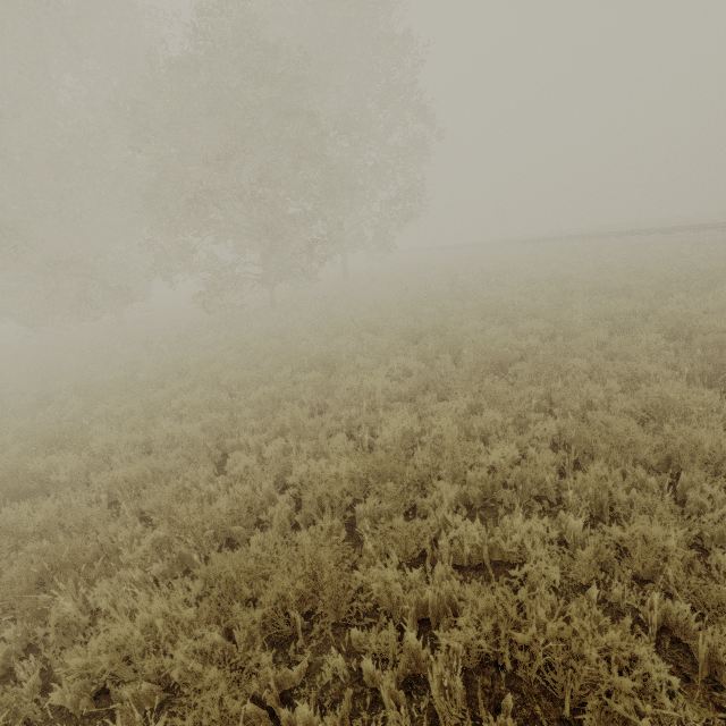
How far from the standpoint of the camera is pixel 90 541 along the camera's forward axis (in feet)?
14.4

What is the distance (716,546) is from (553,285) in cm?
1139

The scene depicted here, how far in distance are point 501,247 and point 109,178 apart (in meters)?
26.5

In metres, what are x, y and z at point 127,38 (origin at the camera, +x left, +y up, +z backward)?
(11.66, 16.10, -17.98)

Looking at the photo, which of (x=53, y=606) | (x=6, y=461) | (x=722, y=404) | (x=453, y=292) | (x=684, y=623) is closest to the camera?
(x=684, y=623)

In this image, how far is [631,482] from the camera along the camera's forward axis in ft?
13.1

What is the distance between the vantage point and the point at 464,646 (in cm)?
267

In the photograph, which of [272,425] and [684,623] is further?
[272,425]

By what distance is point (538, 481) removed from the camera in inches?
165

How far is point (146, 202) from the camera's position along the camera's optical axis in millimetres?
15078

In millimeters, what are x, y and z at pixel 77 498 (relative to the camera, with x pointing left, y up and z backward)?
(4347, -2066, -5531)

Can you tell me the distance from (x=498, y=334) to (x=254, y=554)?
8221 mm

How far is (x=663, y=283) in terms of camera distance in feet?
35.1

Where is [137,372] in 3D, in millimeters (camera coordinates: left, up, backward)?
(7022, -301, -11320)

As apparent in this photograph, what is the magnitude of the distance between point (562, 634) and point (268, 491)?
355cm

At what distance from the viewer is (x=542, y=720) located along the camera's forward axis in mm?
2451

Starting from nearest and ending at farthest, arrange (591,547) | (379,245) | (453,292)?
(591,547), (453,292), (379,245)

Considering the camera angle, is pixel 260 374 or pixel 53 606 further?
pixel 260 374

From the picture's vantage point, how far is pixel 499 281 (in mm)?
15891

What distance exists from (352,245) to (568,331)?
2012 cm

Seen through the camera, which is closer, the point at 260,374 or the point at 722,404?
the point at 722,404

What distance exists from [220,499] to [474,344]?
613cm

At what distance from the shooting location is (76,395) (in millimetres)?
10258
